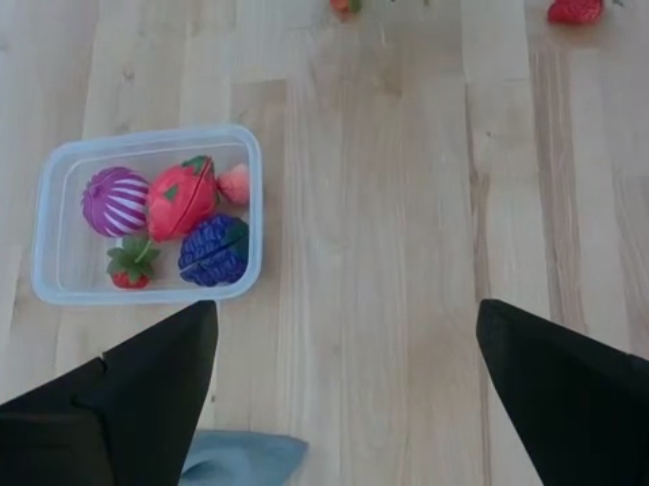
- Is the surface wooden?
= Yes, the surface has a light wood grain.
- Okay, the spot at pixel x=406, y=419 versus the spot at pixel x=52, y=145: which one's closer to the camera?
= spot at pixel x=406, y=419
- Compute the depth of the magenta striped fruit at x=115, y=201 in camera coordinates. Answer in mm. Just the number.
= 321
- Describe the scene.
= A clear plastic container holding several colorful toy fruits sits on a light wooden surface. More red fruit-like items are partly visible along the top edge, and a piece of blue-grey material lies at the bottom. Two dark gripper fingers reach in from the lower corners.
